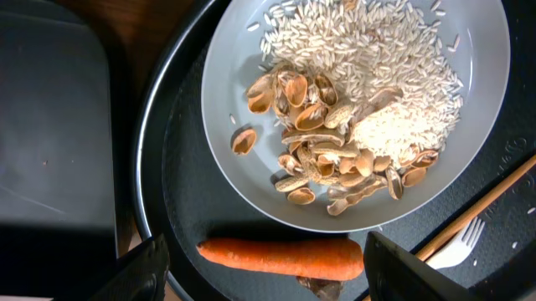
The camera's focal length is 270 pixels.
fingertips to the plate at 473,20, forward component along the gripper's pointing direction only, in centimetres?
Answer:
I'd say 10.6 centimetres.
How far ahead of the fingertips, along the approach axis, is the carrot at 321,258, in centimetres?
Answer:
7.9 centimetres in the pointing direction.
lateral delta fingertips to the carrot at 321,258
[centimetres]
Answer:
It comes to 4.1 centimetres right.
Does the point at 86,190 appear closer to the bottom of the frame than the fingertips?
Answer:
No.
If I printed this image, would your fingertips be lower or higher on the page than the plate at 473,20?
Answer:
The fingertips are lower in the image.
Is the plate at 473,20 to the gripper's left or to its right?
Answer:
Right, as far as I can tell.
